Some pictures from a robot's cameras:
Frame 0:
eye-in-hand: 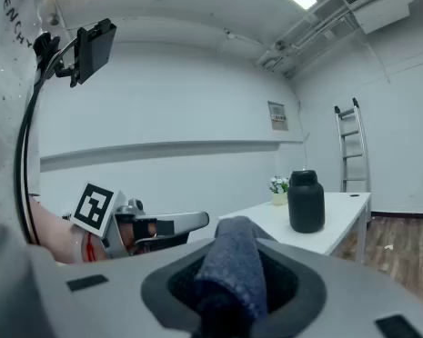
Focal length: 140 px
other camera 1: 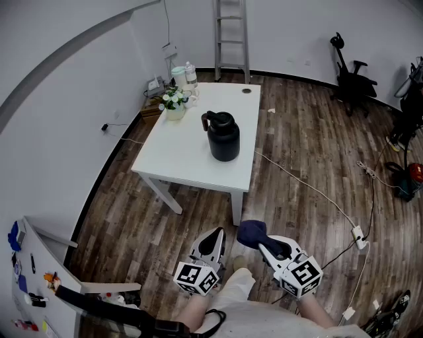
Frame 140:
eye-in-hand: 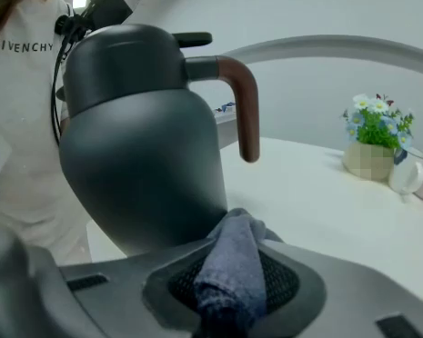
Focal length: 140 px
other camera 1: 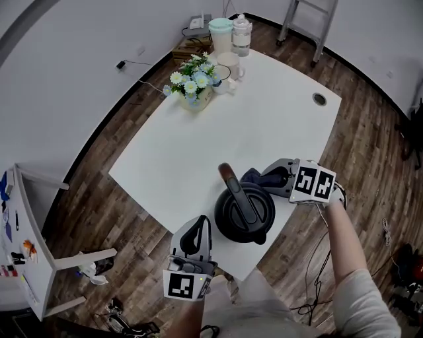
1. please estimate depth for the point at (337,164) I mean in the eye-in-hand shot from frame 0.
1.79 meters
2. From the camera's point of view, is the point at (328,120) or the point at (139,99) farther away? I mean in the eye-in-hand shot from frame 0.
the point at (328,120)
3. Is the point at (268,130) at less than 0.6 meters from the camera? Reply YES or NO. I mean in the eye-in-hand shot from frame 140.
NO
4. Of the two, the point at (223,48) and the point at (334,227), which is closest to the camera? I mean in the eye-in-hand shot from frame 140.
the point at (334,227)
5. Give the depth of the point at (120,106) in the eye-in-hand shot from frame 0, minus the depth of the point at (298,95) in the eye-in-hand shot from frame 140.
0.38 meters
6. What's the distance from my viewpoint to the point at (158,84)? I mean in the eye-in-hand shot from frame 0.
1.64 meters
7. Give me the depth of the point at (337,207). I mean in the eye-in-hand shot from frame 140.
0.16 meters
